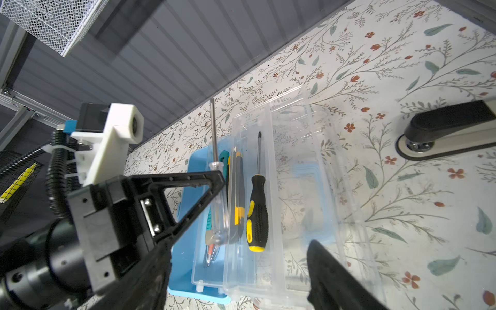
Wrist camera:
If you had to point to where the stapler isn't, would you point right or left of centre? Left
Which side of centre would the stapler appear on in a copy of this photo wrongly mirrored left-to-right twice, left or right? Right
